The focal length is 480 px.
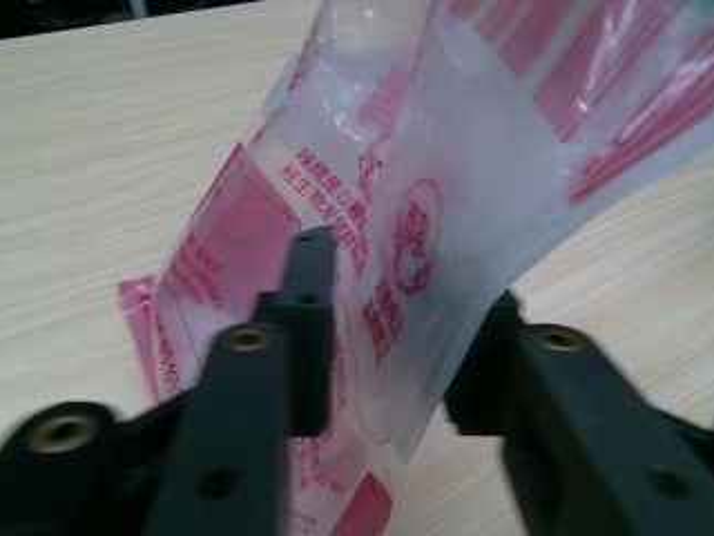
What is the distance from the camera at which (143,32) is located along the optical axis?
0.396 meters

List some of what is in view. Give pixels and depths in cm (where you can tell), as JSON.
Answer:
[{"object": "clear plastic bag", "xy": [454, 190]}, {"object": "pale wooden bench", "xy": [41, 202], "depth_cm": 25.1}]

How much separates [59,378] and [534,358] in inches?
7.32

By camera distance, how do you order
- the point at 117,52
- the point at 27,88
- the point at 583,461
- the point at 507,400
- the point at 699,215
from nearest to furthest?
the point at 583,461, the point at 507,400, the point at 699,215, the point at 27,88, the point at 117,52

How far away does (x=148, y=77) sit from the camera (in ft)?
1.140

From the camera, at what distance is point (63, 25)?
5.574 ft

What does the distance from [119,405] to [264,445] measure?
6.00 inches

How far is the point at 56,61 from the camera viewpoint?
13.94 inches

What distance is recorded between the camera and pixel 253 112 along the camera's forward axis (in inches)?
12.69

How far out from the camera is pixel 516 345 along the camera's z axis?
0.249 feet

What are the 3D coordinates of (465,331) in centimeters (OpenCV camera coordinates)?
(1.8, 1.1, 8.1)

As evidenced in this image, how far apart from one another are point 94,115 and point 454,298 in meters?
0.312

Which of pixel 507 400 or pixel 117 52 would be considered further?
pixel 117 52

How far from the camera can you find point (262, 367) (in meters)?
0.067

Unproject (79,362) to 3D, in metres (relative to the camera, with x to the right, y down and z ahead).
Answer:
(-0.112, 0.038, 0.191)

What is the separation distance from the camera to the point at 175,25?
408 mm

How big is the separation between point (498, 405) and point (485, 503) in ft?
0.341

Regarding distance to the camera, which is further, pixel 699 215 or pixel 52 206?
pixel 699 215
